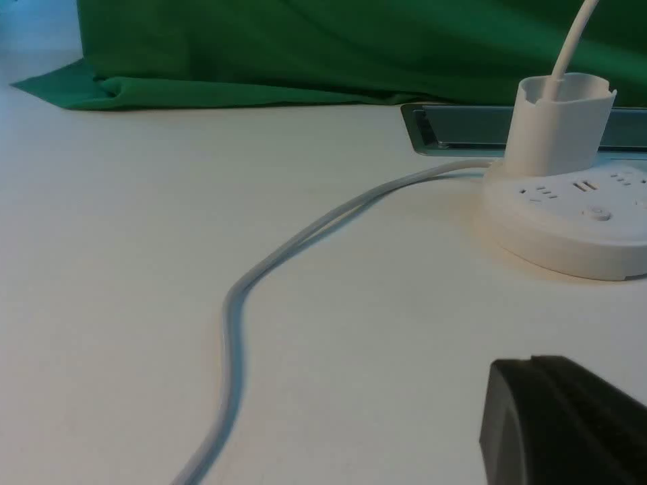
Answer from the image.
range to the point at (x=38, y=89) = 645 millimetres.
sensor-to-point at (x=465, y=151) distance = 535 millimetres.
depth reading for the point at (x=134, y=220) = 431 millimetres.
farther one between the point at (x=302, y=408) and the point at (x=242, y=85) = The point at (x=242, y=85).
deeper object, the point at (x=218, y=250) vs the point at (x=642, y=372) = The point at (x=218, y=250).
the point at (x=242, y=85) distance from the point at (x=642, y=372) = 445 millimetres.
